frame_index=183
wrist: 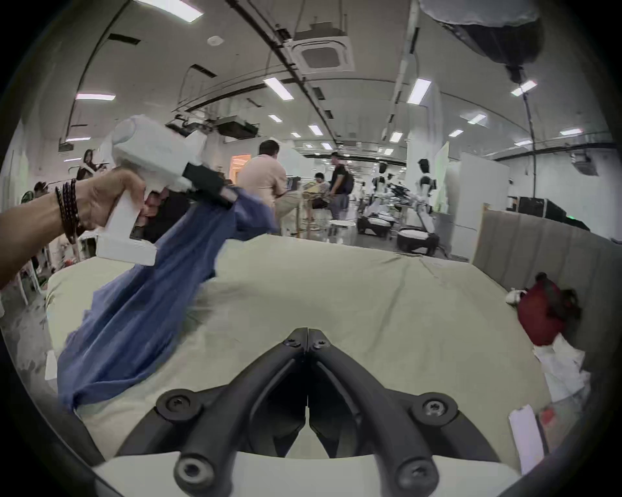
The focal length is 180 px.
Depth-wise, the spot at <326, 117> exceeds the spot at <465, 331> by 5.78 meters.
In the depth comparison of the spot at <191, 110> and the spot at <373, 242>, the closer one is the spot at <373, 242>.
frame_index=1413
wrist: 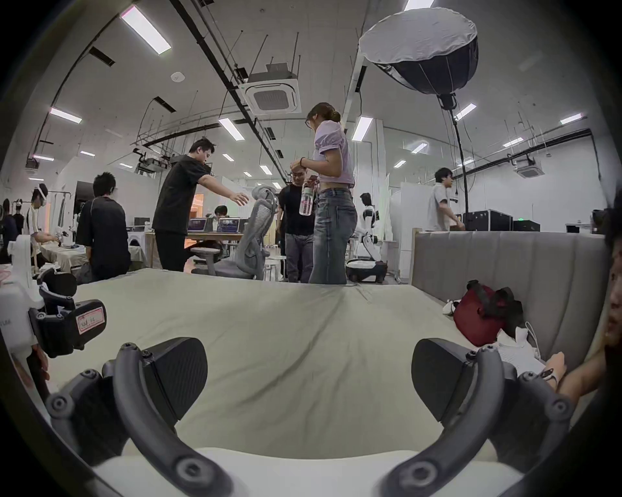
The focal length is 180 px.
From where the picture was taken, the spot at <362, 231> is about 2.91 meters away.
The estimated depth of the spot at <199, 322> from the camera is 0.50 meters.
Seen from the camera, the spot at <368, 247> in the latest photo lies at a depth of 3.07 meters.
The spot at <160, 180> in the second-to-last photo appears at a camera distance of 0.20 meters.
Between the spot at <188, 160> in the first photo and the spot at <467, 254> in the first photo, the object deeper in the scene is the spot at <467, 254> in the first photo.
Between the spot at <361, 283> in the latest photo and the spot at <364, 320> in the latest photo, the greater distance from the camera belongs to the spot at <361, 283> in the latest photo.
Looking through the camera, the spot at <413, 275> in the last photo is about 1.06 meters away.
